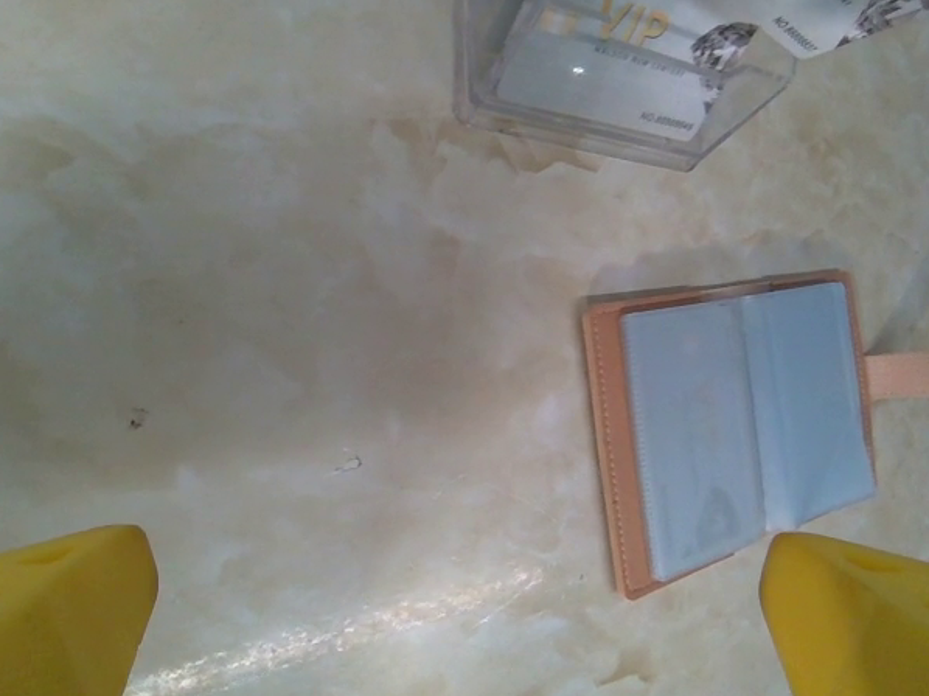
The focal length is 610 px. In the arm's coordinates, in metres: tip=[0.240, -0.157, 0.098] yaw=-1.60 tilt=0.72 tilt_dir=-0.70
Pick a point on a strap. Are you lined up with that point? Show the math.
Strap: pixel (895, 375)
Going straight down, the gripper lands at: (307, 484)
Error right in the picture ≈ 0.278 m
Error up in the picture ≈ 0.034 m
Picture right, in the arm's axes = (cos(yaw), sin(yaw)) = (cos(-1.60), sin(-1.60)) = (-0.029, -1.000)
Picture up, in the arm's axes = (-sin(yaw), cos(yaw)) = (1.000, -0.029)
Move = error right × picture right + error up × picture up = 0.278 × (-0.029, -1.000) + 0.034 × (1.000, -0.029) = (0.026, -0.279) m
New position = tip + move = (0.240, -0.157) + (0.026, -0.279) = (0.266, -0.436) m
Distance to move = √(0.026² + (-0.279)²) = 0.280 m
Lined up (within 0.02 m)? 0.280 ≥ 0.02, so no
